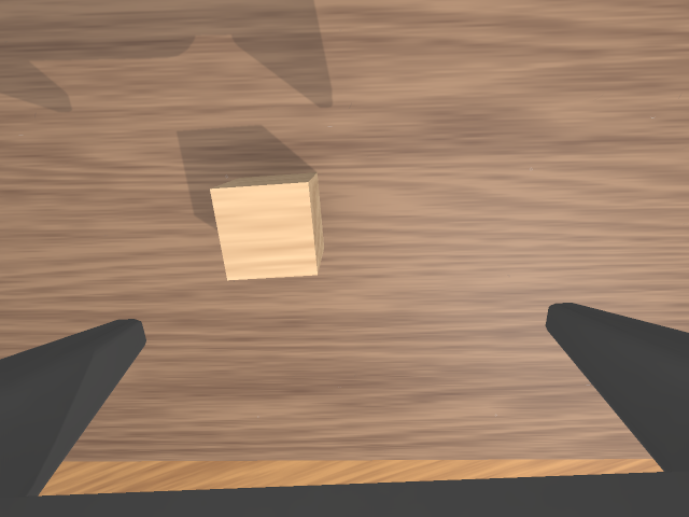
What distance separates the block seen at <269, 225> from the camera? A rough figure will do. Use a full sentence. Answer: From the lens, the block seen at <269, 225> is about 16 centimeters away.
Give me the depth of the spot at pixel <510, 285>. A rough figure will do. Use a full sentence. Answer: Looking through the camera, the spot at pixel <510, 285> is about 21 centimeters away.
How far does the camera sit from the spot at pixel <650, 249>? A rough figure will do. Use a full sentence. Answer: Relative to the camera, the spot at pixel <650, 249> sits at a depth of 20 centimeters.
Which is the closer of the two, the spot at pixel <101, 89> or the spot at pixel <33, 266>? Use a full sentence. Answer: Of the two, the spot at pixel <101, 89> and the spot at pixel <33, 266>, the one nearest the camera is the spot at pixel <101, 89>.
